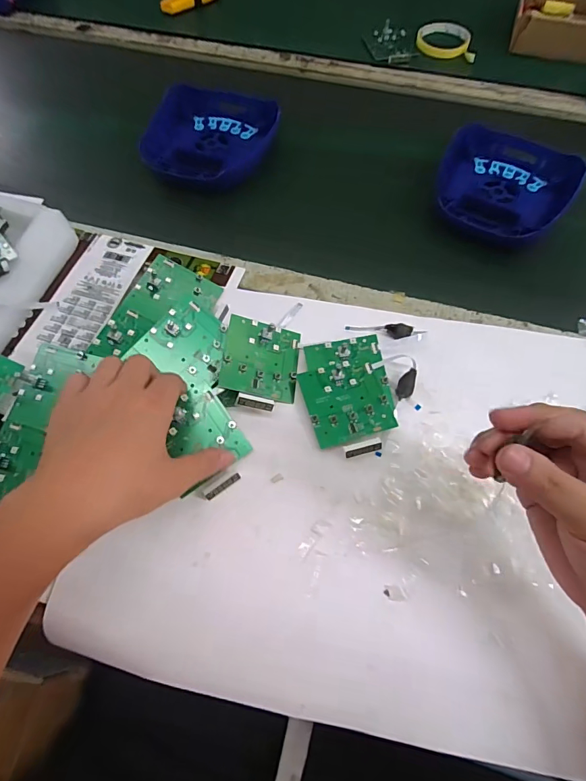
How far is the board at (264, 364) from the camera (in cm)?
41.1
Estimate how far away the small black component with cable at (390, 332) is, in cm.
44.5
